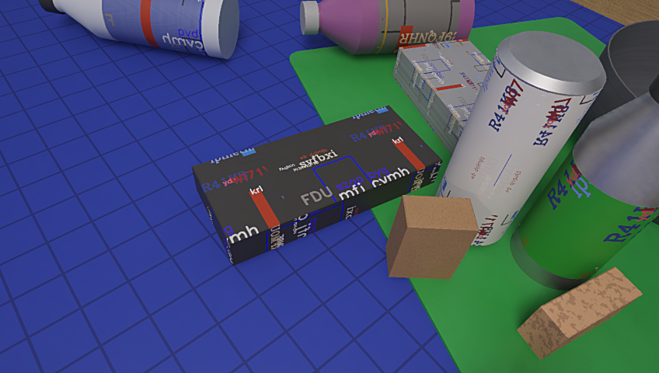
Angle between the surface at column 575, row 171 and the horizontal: 89°
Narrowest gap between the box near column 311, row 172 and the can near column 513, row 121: 0.4 inches
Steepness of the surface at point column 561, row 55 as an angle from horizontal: 0°
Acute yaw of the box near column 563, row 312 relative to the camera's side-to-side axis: 27°
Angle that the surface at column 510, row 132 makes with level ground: 90°
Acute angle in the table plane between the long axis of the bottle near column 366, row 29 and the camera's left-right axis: 12°
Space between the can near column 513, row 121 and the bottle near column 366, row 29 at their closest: 6.4 inches
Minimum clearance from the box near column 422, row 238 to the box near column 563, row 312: 1.9 inches
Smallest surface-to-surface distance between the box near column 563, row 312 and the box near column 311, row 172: 4.6 inches
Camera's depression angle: 49°
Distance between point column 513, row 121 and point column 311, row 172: 5.2 inches
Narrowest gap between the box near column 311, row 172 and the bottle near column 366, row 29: 3.5 inches
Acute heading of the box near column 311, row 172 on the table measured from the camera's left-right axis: 30°
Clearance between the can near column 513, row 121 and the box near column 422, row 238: 0.3 inches
